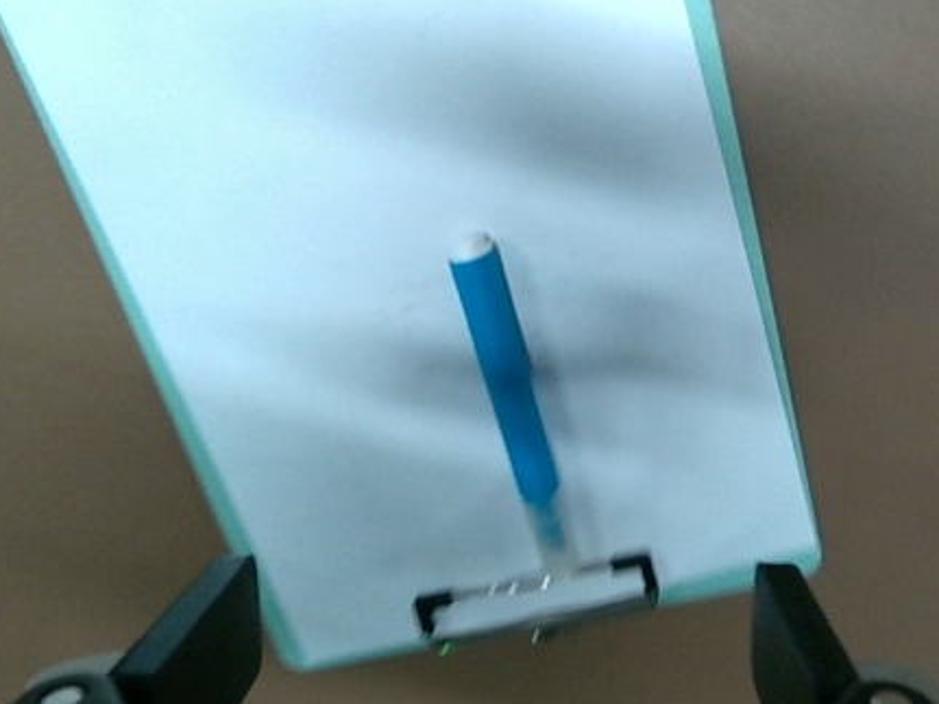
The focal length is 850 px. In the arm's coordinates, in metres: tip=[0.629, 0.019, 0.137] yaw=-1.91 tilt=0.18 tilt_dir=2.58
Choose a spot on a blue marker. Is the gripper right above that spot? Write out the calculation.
Blue marker: pixel (480, 273)
Going straight down, the gripper lands at: (549, 333)
Gap right in the image: about -0.022 m
Gap up in the image: about 0.026 m
Image right, in the arm's axes = (cos(yaw), sin(yaw)) = (cos(-1.91), sin(-1.91)) = (-0.333, -0.943)
Image up, in the arm's axes = (-sin(yaw), cos(yaw)) = (0.943, -0.333)
Move = gap right * image right + gap up * image up = -0.022 * (-0.333, -0.943) + 0.026 * (0.943, -0.333) = (0.032, 0.012) m
Target = tip + move = (0.629, 0.019) + (0.032, 0.012) = (0.661, 0.031) m
Length of the move = sqrt(0.032^2 + 0.012^2) = 0.034 m
Lined up (within 0.02 m)? 0.034 >= 0.02, so no
